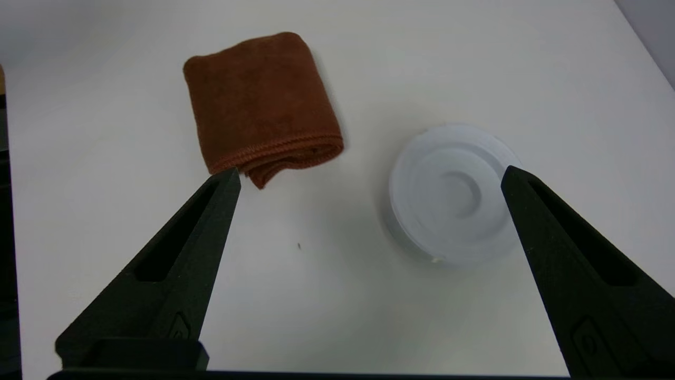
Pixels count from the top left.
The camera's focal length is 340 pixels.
How far does the camera sit from the spot at pixel 292,51? No need to be exact.
Around 26 cm.
What's the depth of the spot at pixel 105,248 in this frame? No need to be exact.
About 25 cm from the camera.
Find the distance between the spot at pixel 474,268 and the spot at pixel 360,271. No need to be exact.
Just about 9 cm.
